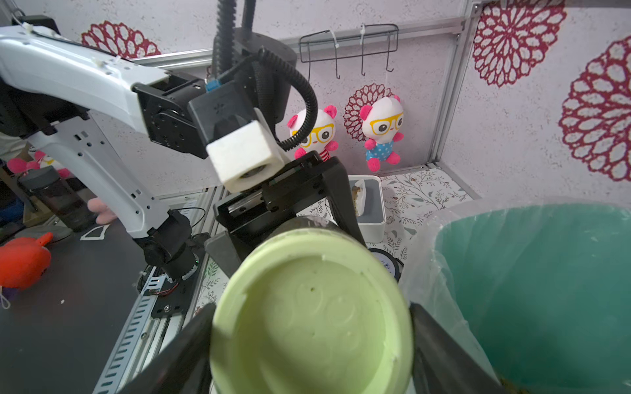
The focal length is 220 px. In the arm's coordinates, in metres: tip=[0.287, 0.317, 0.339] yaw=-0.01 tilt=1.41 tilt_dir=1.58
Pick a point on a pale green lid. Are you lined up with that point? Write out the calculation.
Pale green lid: pixel (312, 324)
Going straight down, the gripper lands at: (314, 318)
Gap right in the picture ≈ 0.000 m
Gap up in the picture ≈ -0.007 m
Picture right, in the arm's axes = (cos(yaw), sin(yaw)) = (cos(-0.01), sin(-0.01)) = (1.000, -0.010)
Picture up, in the arm's axes = (-sin(yaw), cos(yaw)) = (0.010, 1.000)
Move = gap right * picture right + gap up * picture up = 0.000 * (1.000, -0.010) + (-0.007) * (0.010, 1.000) = (0.000, -0.007) m
New position = tip + move = (0.287, 0.317) + (0.000, -0.007) = (0.287, 0.310) m
Length of the move = sqrt(0.000^2 + (-0.007)^2) = 0.007 m
Lined up (within 0.02 m)? 0.007 < 0.02, so yes
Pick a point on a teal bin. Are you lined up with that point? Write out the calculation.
Teal bin: pixel (522, 273)
Going straight down, the gripper lands at: (314, 318)
Gap right in the picture ≈ 0.220 m
Gap up in the picture ≈ 0.104 m
Picture right, in the arm's axes = (cos(yaw), sin(yaw)) = (cos(-0.01), sin(-0.01)) = (1.000, -0.010)
Picture up, in the arm's axes = (-sin(yaw), cos(yaw)) = (0.010, 1.000)
Move = gap right * picture right + gap up * picture up = 0.220 * (1.000, -0.010) + 0.104 * (0.010, 1.000) = (0.221, 0.102) m
New position = tip + move = (0.287, 0.317) + (0.221, 0.102) = (0.508, 0.419) m
Length of the move = sqrt(0.221^2 + 0.102^2) = 0.243 m
Lined up (within 0.02 m)? 0.243 >= 0.02, so no
